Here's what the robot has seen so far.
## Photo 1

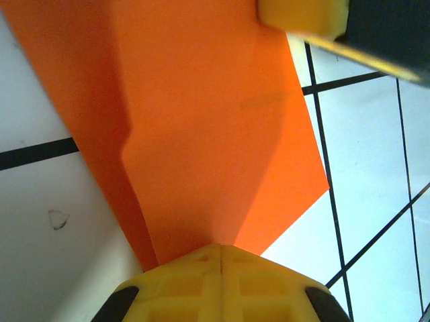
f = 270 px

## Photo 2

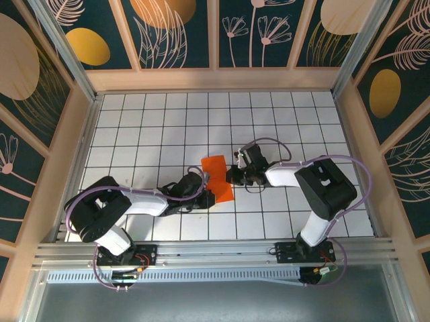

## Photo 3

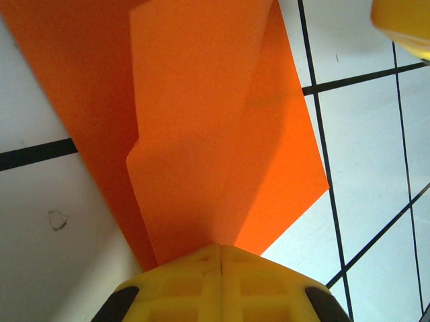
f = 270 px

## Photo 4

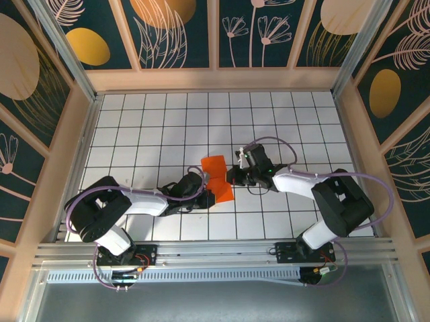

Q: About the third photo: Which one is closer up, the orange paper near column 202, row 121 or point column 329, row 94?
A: Pretty sure it's the orange paper near column 202, row 121.
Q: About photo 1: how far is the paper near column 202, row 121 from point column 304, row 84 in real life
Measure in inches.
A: They're about 2.4 inches apart.
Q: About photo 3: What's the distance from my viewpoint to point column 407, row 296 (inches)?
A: I'd estimate 7.8 inches.
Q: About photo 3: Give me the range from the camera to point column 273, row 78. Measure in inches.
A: Its depth is about 4.3 inches.
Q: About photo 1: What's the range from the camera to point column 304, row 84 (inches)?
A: About 4.9 inches from the camera.
